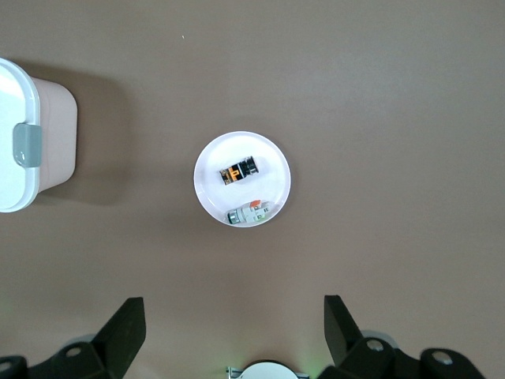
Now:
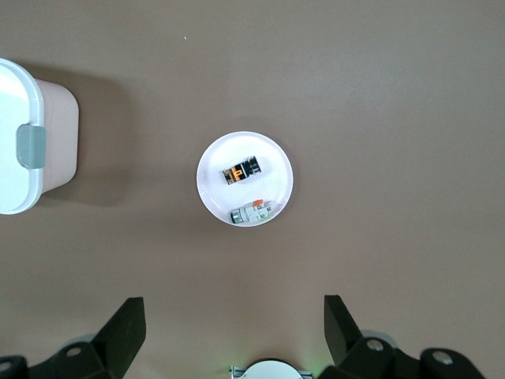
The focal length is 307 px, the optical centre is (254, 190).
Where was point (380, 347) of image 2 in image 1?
on the gripper
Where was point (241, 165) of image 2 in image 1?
[238, 165]
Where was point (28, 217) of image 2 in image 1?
[26, 215]
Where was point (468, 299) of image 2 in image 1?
[469, 304]
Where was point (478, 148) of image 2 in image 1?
[481, 149]
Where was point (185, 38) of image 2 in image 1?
[183, 37]
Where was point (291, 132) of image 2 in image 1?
[289, 132]
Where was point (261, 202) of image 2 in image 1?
[258, 203]
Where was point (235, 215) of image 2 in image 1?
[232, 216]
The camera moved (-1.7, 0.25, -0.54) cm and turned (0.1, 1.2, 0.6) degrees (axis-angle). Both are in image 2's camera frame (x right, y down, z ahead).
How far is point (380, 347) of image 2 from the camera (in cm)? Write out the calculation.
Match in image 1: it moves with the camera, so can't triangulate
Depth ≈ 10.2 cm
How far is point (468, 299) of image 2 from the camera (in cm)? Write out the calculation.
Match in image 1: (469, 304)
Lens distortion: small
With the camera's turn undone = (469, 304) rotated by (-0.1, -1.2, -0.6) degrees = (461, 301)
Parallax in x = 461 - 468 = -7 px, too small to triangulate
Depth ≈ 62.0 cm
